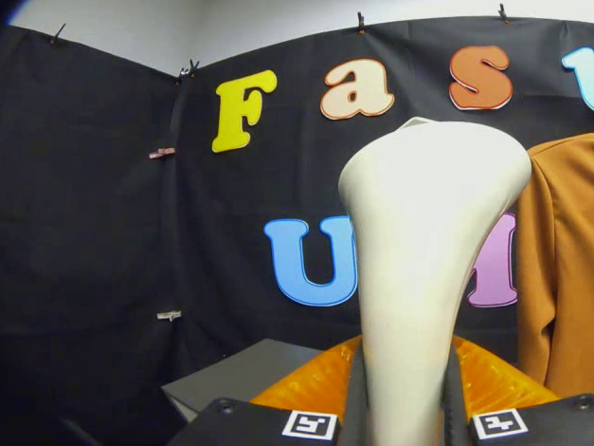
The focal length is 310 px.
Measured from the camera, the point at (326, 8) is 106 cm away.
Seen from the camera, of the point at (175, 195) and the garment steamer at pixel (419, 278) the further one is the point at (175, 195).
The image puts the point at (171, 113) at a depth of 126 cm.
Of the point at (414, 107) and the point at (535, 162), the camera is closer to the point at (535, 162).
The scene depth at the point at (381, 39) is 85 cm.
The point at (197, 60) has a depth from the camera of 142 cm.
